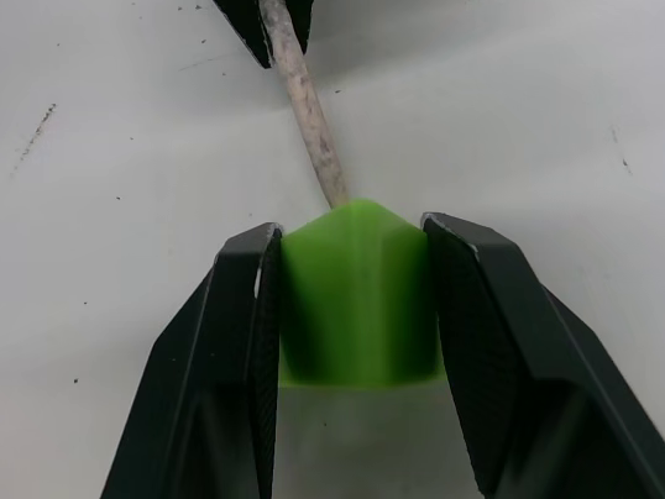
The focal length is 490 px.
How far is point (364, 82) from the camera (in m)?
0.114
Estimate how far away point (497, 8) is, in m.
0.119
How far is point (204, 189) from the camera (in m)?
0.109
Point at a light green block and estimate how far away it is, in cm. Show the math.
Position in the image: (356, 295)
Edge pixels: (361, 199), (361, 388)
Apparent size = 388 − 199 = 189 px
Actual size ≈ 3.1 cm
Depth = focal length × actual size ÷ apparent size = 490 × 3.1 ÷ 189 = 8.0 cm
